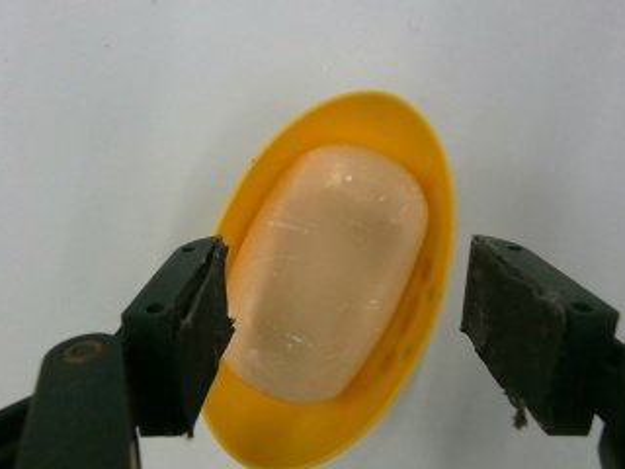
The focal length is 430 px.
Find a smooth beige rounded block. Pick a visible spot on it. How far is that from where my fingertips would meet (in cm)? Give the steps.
Where the fingertips would meet: at (348, 262), depth ≈ 11.4 cm
Smooth beige rounded block: at (325, 258), depth ≈ 14.4 cm
Forward = object depth - fingertip depth = 14.4 - 11.4 = 3.0 cm
Right of the fingertips ≈ -0.5 cm
Down from the fingertips ≈ 0.1 cm
Distance = √(forward² + right² + down²) = √(3.0² + (-0.5)² + 0.1²) = 3.0 cm
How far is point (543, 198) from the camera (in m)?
0.188
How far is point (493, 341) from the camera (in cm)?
8.9
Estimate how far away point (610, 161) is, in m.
0.186
